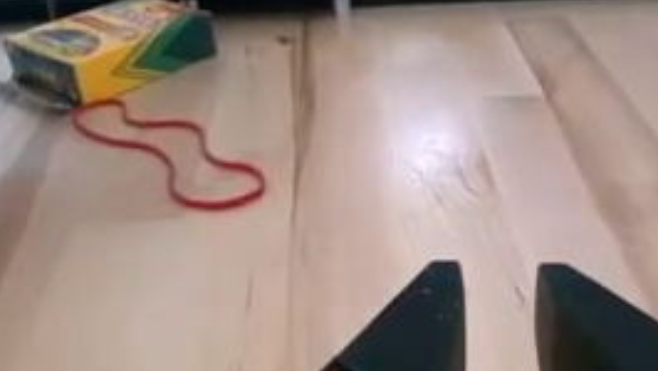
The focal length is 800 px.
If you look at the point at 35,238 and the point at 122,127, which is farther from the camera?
the point at 122,127

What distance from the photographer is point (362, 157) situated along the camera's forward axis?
395 mm

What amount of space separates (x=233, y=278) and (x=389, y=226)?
0.226 ft

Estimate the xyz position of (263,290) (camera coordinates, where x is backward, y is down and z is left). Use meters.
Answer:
(-0.313, 0.040, 0.024)

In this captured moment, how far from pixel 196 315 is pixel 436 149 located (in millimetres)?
153

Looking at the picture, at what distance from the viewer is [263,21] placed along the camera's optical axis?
0.57 meters

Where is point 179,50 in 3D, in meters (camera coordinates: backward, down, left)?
(-0.499, -0.082, 0.089)

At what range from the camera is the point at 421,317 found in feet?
0.28

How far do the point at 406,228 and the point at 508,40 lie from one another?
0.22 metres

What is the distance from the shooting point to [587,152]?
385 millimetres

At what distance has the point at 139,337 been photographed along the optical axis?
0.974ft

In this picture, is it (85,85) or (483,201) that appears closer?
(483,201)

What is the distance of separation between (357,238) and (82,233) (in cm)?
11.7

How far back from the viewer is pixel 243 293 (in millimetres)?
313

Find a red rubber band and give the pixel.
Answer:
(171,159)

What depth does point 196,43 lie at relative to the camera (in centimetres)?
50.9

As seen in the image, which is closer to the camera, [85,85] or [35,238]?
[35,238]

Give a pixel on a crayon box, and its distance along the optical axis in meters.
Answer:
[107, 48], 0.467 meters

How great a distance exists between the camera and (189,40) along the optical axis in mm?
503
